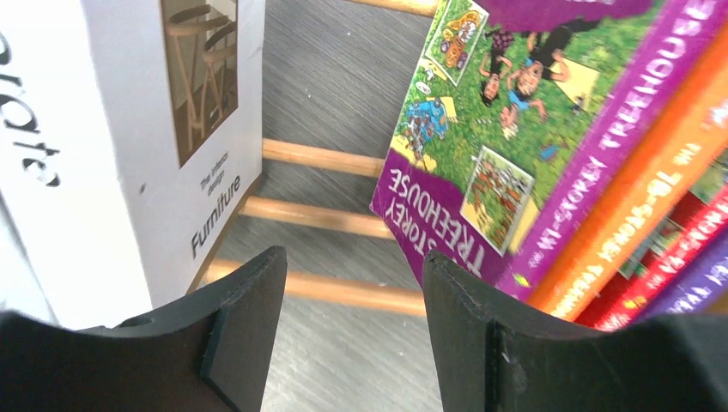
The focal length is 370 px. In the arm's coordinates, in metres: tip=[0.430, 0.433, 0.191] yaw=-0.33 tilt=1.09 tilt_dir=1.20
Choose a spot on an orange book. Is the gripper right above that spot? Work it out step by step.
Orange book: pixel (686, 139)
Where the gripper would land: (336, 274)
Gap right in the image ≈ 0.108 m
Gap up in the image ≈ 0.036 m
Image right, in the arm's axes = (cos(yaw), sin(yaw)) = (cos(-0.33), sin(-0.33)) = (0.946, -0.324)
Image up, in the arm's axes = (-sin(yaw), cos(yaw)) = (0.324, 0.946)
Move = gap right × image right + gap up × image up = 0.108 × (0.946, -0.324) + 0.036 × (0.324, 0.946) = (0.114, -0.001) m
New position = tip + move = (0.430, 0.433) + (0.114, -0.001) = (0.544, 0.432) m
Distance to move = √(0.114² + (-0.001)²) = 0.114 m
Lined up (within 0.02 m)? 0.114 ≥ 0.02, so no
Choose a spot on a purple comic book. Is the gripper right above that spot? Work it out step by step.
Purple comic book: pixel (547, 79)
Where the gripper would land: (336, 274)
Gap right in the image ≈ 0.073 m
Gap up in the image ≈ 0.066 m
Image right, in the arm's axes = (cos(yaw), sin(yaw)) = (cos(-0.33), sin(-0.33)) = (0.946, -0.324)
Image up, in the arm's axes = (-sin(yaw), cos(yaw)) = (0.324, 0.946)
Move = gap right × image right + gap up × image up = 0.073 × (0.946, -0.324) + 0.066 × (0.324, 0.946) = (0.090, 0.039) m
New position = tip + move = (0.430, 0.433) + (0.090, 0.039) = (0.520, 0.472) m
Distance to move = √(0.090² + 0.039²) = 0.098 m
Lined up (within 0.02 m)? 0.098 ≥ 0.02, so no
